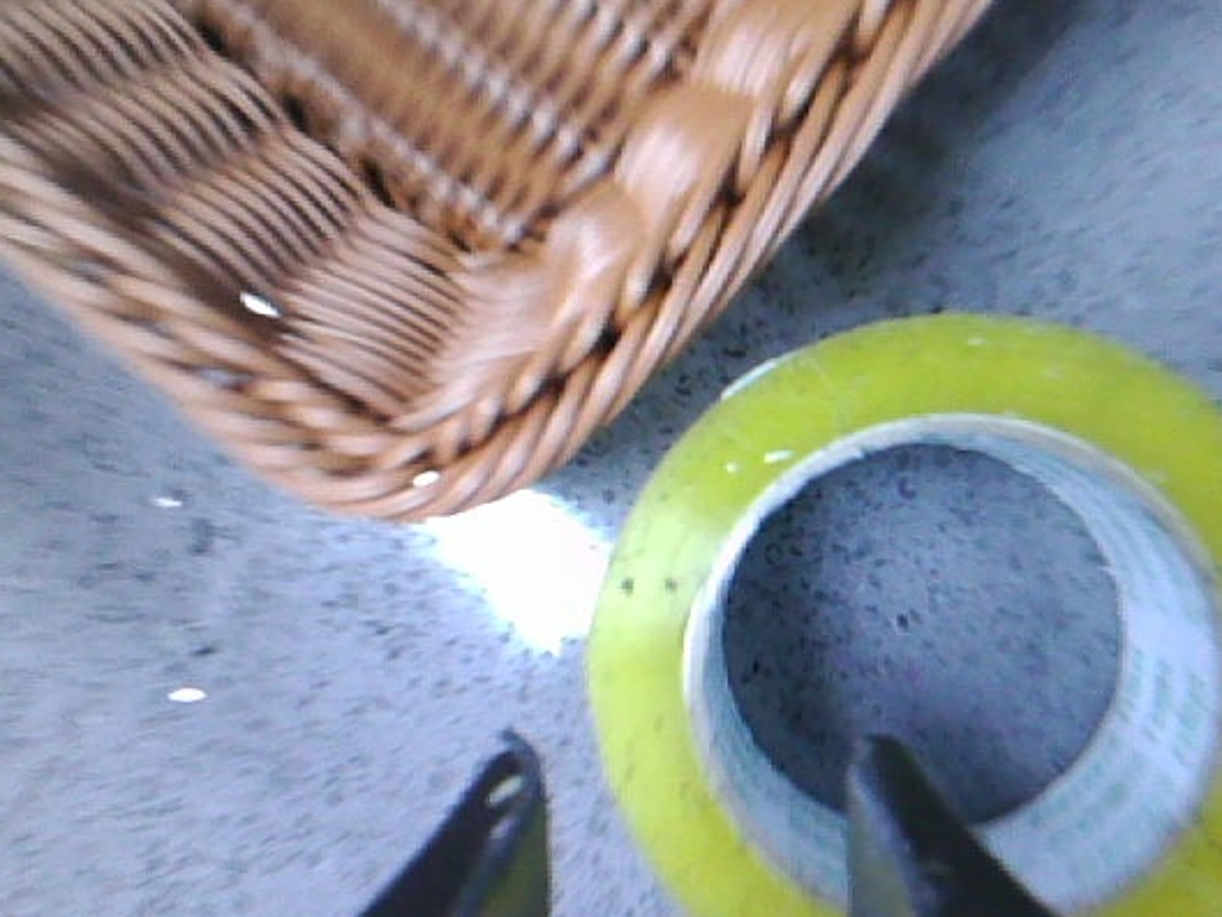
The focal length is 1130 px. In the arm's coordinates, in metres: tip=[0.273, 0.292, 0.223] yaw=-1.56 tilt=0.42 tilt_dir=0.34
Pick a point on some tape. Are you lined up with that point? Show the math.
Tape: at (1167, 841)
Spot straight below the gripper: (752, 708)
Gap right in the picture ≈ 0.064 m
Gap up in the picture ≈ -0.018 m
Picture right, in the arm's axes = (cos(yaw), sin(yaw)) = (cos(-1.56), sin(-1.56)) = (0.011, -1.000)
Picture up, in the arm's axes = (-sin(yaw), cos(yaw)) = (1.000, 0.011)
Move = gap right * picture right + gap up * picture up = 0.064 * (0.011, -1.000) + (-0.018) * (1.000, 0.011) = (-0.017, -0.064) m
New position = tip + move = (0.273, 0.292) + (-0.017, -0.064) = (0.256, 0.228) m
Length of the move = sqrt((-0.017)^2 + (-0.064)^2) = 0.066 m
Lined up (within 0.02 m)? 0.066 >= 0.02, so no
